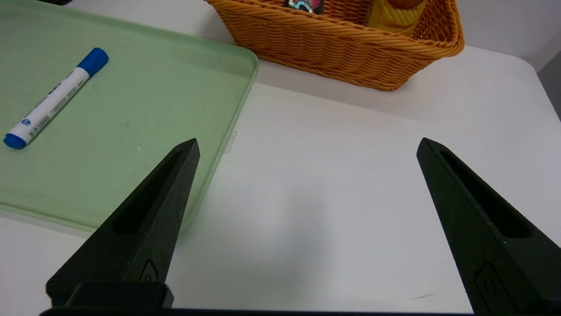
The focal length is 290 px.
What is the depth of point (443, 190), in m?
0.095
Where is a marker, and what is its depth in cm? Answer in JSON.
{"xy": [20, 135], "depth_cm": 25.4}
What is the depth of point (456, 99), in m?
0.378
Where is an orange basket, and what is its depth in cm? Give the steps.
Pixel: (324, 44)
Endpoints: (239, 45), (463, 45)
Apparent size = 463 - 239 = 224 px
Real size ≈ 25.7 cm
Depth = focal length × real size / apparent size = 290 × 25.7 / 224 = 33.3 cm
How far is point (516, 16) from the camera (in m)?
0.418
